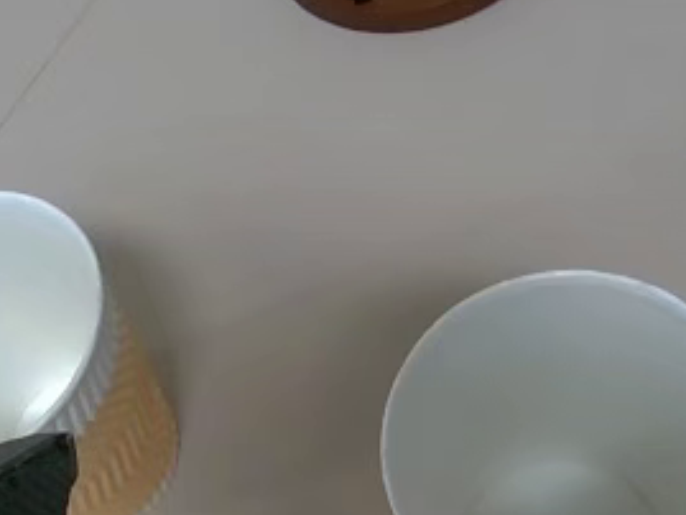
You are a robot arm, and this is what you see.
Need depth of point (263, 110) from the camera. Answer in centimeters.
Roughly 35.5 cm from the viewpoint.
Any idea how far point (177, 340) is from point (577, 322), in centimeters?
My estimate is 14.4 cm.
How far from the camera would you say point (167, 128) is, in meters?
Point (167, 128) sits about 0.360 m away.
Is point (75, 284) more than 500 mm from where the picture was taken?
no
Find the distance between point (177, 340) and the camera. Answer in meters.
Estimated at 0.314 m.
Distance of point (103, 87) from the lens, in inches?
Its depth is about 14.8 in.
